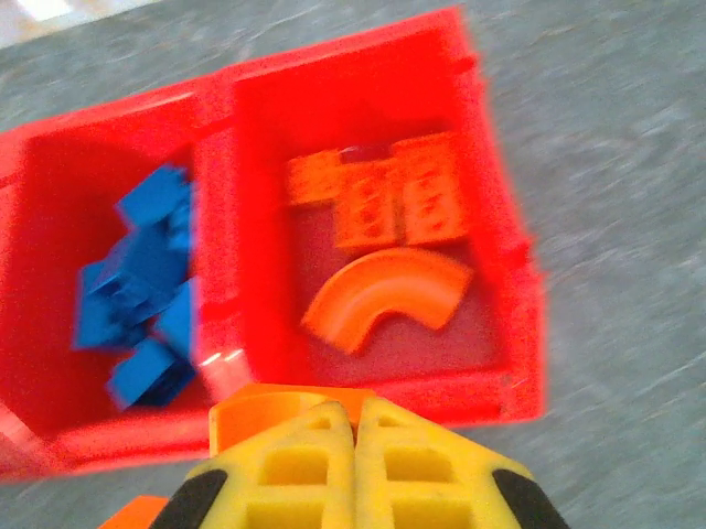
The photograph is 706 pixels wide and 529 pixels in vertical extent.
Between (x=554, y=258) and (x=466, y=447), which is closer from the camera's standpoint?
(x=466, y=447)

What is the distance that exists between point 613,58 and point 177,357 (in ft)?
0.994

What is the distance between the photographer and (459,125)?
19.3cm

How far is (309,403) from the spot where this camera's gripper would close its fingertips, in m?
0.012

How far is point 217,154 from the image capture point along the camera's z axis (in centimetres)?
19.6

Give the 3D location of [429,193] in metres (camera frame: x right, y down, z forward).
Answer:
(0.040, -0.037, 0.237)

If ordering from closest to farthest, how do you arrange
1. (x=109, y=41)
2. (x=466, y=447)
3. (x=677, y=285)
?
(x=466, y=447) < (x=677, y=285) < (x=109, y=41)

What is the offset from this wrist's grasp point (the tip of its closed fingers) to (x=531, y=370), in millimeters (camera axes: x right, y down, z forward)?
(66, 7, 71)

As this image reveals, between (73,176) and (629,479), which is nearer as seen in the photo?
(629,479)

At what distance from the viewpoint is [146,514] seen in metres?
0.102

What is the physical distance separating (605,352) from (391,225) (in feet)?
0.404

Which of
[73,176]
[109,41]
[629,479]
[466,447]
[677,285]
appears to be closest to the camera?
[466,447]

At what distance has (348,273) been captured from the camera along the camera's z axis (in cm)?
22.7

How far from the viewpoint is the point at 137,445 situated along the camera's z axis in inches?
8.04

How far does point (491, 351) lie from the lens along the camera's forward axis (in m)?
0.216

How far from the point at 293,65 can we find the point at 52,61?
298mm

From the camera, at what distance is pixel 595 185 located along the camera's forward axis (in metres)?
0.235

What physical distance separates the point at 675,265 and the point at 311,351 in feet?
0.628

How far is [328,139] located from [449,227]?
9.1 cm

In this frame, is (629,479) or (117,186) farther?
(117,186)

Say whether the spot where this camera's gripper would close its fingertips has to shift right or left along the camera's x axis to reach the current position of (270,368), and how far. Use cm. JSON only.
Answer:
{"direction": "left", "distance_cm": 3.8}

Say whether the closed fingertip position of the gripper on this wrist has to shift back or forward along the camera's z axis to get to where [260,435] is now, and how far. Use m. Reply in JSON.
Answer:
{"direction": "back", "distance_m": 0.019}

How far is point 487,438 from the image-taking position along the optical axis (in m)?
0.208

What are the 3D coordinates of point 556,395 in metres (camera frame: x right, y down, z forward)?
(0.096, 0.065, 0.207)

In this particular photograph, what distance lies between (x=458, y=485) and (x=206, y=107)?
0.655ft

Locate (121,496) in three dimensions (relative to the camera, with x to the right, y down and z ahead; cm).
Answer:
(-13.1, 13.1, 23.7)

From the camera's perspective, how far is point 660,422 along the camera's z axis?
0.195 meters
